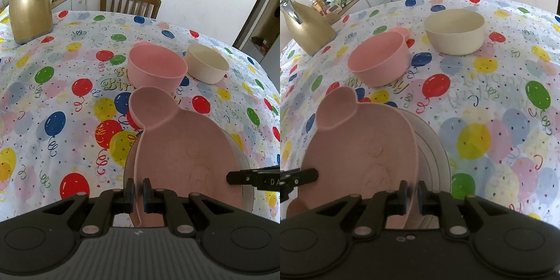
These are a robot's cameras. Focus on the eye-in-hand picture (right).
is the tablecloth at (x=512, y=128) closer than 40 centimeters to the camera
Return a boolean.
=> true
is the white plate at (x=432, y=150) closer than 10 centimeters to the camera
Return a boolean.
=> false
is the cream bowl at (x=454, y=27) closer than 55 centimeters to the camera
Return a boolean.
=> true
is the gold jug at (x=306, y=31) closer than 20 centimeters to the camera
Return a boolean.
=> false
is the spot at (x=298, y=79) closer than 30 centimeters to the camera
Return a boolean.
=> false
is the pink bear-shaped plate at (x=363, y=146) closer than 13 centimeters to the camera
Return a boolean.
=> false
